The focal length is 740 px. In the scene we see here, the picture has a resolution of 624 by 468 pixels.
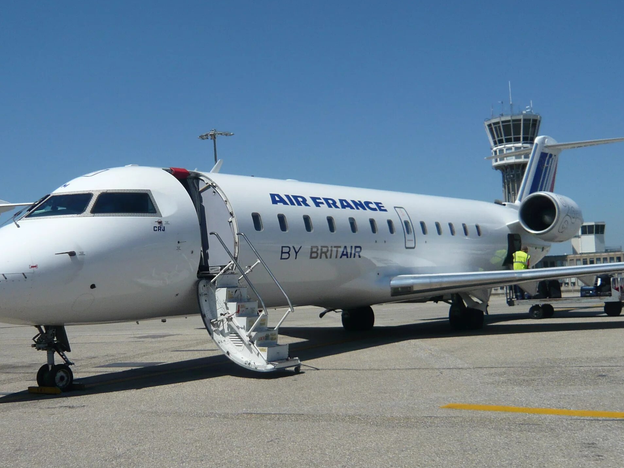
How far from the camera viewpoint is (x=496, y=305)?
125ft

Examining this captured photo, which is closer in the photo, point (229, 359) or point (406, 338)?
point (229, 359)

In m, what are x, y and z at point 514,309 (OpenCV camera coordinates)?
(8.24, 3.11, 30.94)

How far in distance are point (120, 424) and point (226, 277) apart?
5.00 m

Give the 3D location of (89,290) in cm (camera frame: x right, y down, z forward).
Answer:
(-319, 82, 1040)

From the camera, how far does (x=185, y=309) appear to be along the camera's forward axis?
12.3 metres

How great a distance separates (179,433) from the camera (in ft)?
23.0

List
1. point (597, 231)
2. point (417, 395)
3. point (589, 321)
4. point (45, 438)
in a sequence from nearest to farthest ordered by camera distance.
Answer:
point (45, 438) → point (417, 395) → point (589, 321) → point (597, 231)

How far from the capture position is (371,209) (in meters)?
17.2

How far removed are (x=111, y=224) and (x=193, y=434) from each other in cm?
476

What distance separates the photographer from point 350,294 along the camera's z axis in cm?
1634

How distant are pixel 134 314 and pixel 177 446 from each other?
5.18 m

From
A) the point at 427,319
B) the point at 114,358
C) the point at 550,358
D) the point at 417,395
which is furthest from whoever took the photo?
the point at 427,319

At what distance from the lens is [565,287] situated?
63.1 meters

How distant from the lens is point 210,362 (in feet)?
45.5

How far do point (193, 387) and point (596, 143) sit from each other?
1753 centimetres

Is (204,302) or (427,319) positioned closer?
(204,302)

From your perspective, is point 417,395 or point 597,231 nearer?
point 417,395

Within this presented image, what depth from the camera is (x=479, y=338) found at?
16.2 meters

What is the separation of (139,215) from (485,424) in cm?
643

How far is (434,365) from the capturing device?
38.0ft

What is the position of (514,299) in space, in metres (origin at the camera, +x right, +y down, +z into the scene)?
(8.54, 2.79, 32.06)

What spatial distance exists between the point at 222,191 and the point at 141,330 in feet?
48.4
